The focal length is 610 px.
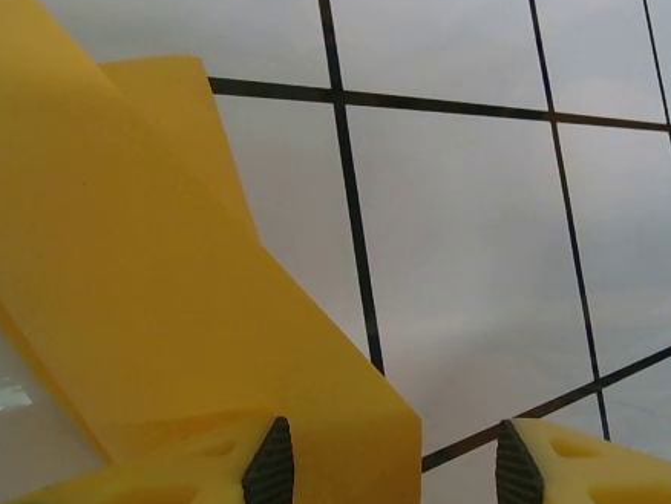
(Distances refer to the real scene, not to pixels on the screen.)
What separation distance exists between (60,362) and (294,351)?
0.045 metres

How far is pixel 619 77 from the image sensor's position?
254mm

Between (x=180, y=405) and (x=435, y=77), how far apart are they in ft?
0.397

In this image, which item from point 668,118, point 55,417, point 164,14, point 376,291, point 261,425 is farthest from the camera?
point 668,118

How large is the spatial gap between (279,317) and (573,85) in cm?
16.7

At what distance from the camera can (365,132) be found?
0.165 m

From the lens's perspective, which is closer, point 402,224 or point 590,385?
point 402,224

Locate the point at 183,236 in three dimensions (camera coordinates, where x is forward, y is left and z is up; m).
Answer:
(0.122, 0.030, 0.003)

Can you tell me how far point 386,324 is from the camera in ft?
0.528

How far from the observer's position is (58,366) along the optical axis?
0.362ft

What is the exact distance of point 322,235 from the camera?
15.2cm

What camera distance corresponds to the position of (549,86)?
0.220 meters

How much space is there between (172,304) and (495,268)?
0.351ft

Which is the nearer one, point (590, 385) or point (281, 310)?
point (281, 310)

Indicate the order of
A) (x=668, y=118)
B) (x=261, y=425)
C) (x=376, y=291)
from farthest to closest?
(x=668, y=118), (x=376, y=291), (x=261, y=425)

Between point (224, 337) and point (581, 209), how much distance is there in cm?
15.5

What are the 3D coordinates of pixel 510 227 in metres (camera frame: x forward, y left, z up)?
(0.197, -0.058, 0.008)

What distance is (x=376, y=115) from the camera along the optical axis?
0.549 feet

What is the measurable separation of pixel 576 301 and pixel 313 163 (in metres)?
0.118

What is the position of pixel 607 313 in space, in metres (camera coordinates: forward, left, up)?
(0.224, -0.104, -0.023)

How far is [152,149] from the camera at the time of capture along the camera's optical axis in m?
0.122

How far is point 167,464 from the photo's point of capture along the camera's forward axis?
78mm
